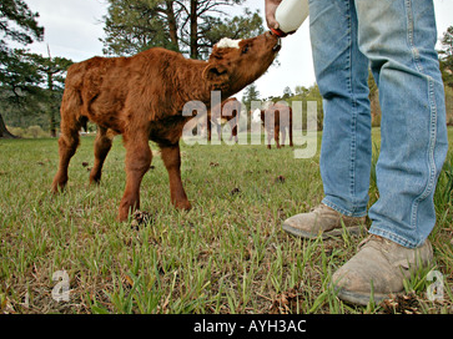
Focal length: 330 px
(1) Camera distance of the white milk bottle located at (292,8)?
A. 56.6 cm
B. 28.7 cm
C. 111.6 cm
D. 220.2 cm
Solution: C
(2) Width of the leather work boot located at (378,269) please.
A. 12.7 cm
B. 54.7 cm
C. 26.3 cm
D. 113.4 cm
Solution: A
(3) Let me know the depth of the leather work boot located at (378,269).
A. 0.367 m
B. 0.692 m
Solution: B
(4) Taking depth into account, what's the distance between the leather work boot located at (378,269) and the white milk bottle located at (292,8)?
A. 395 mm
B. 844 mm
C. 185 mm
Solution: B
